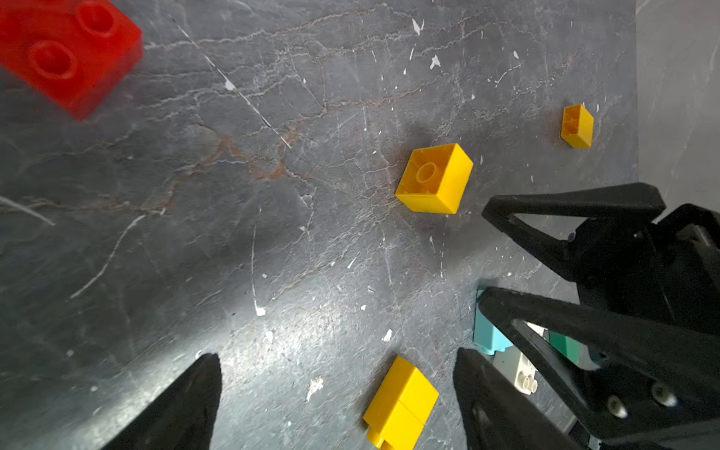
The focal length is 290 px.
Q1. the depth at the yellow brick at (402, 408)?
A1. 171 mm.

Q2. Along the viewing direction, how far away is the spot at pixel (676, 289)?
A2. 136 mm.

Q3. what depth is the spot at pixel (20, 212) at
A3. 83 mm.

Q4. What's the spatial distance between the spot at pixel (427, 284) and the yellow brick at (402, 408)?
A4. 70 mm.

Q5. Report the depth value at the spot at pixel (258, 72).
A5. 123 mm.

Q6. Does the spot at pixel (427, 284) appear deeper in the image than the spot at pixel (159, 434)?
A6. Yes.

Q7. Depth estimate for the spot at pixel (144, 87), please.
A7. 99 mm.

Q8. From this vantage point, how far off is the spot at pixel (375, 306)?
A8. 175 mm.

